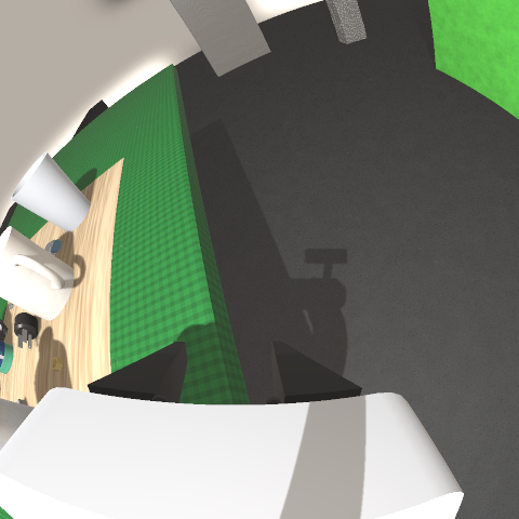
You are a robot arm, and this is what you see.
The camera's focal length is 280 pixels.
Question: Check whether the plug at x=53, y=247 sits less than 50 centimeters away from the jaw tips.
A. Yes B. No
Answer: A. Yes

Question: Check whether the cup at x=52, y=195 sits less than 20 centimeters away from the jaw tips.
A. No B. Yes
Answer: A. No

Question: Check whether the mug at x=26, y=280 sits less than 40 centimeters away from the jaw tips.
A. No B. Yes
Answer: B. Yes

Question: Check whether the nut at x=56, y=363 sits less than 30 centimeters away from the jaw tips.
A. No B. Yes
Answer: B. Yes

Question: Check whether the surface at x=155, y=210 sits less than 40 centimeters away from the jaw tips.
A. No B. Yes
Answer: B. Yes

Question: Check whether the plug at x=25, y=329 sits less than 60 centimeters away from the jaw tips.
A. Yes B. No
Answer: A. Yes

